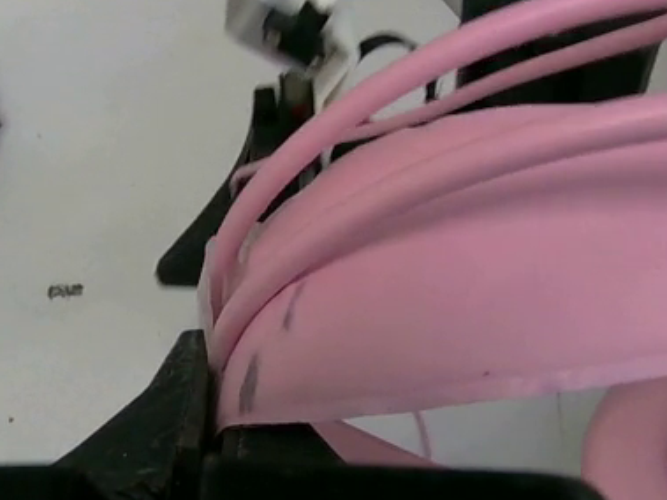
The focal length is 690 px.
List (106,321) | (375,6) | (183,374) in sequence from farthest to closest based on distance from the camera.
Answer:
(375,6) → (106,321) → (183,374)

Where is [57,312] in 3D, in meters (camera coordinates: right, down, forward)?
(-0.221, 0.050, 0.531)

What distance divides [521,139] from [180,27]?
26.29 inches

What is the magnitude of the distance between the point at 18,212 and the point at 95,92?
0.471 feet

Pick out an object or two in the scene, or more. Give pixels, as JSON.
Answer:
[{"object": "thin pink cable", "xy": [398, 76]}]

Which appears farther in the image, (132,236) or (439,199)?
(132,236)

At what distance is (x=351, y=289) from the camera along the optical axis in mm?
97

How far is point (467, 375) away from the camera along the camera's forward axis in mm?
86

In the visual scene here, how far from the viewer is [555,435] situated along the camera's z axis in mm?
640

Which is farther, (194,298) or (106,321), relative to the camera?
(194,298)

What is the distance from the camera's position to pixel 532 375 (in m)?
0.085

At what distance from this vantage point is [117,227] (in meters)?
0.580

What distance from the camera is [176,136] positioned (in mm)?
639

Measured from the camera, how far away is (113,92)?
2.089 ft

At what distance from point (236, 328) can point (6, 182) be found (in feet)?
1.739

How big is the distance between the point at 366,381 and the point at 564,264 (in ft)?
0.094

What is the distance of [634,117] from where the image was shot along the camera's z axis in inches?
3.37

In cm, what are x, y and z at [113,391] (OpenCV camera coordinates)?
(-17.2, 11.0, 52.0)
